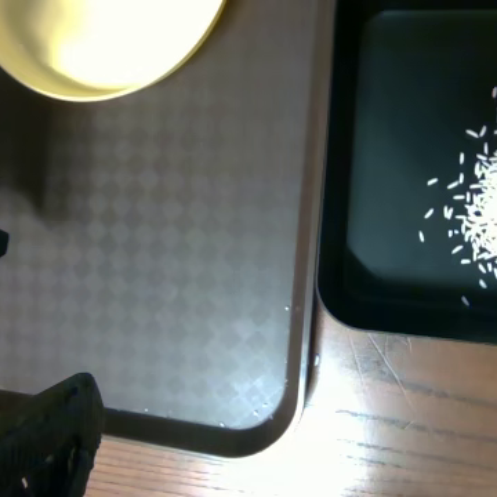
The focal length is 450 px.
- Please estimate the fingertips' distance from the round yellow plate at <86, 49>.
A: 28.8 cm
B: 133.1 cm
C: 61.9 cm
D: 13.4 cm
- A
- Which way is the black tray at <425, 53>, left or right of the gripper jaws?
A: left
B: right
- B
